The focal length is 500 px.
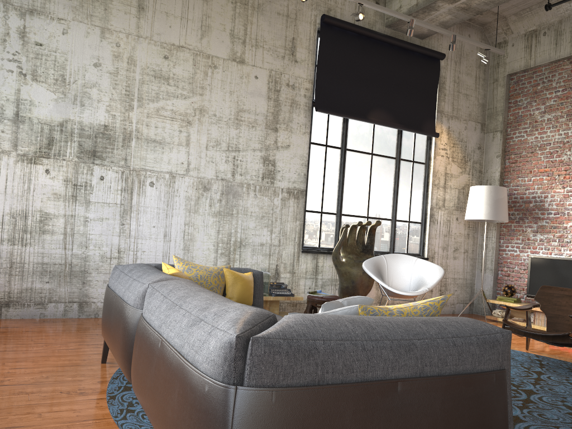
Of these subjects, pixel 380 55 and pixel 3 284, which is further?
pixel 380 55

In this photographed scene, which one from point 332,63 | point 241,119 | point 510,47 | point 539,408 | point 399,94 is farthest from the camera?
point 510,47

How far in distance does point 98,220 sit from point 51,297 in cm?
104

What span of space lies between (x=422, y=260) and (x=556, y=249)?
2.80 m

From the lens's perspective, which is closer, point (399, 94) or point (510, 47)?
point (399, 94)

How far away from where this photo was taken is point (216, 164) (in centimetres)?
671

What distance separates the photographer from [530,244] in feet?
27.4

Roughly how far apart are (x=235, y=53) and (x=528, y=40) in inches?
206

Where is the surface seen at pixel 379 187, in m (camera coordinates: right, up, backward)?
(1.54, 0.70, -8.17)

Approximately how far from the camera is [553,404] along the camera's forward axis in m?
3.81

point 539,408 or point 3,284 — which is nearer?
point 539,408

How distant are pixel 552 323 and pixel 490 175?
4.04m

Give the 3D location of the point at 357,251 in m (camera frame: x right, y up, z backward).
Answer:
(1.05, -0.30, -7.28)

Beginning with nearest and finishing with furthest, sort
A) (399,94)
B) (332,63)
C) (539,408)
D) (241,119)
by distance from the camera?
(539,408) → (241,119) → (332,63) → (399,94)

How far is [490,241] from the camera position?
29.3ft

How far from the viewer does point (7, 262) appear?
556 cm

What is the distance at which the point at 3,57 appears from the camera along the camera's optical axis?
550 centimetres

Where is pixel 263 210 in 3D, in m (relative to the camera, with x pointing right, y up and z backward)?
(-0.31, 0.28, -7.06)

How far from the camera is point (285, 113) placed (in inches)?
283

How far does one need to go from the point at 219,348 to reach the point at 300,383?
0.92ft

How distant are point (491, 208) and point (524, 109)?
6.56 ft

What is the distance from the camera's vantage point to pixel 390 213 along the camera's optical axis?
27.2ft

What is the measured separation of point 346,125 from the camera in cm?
779
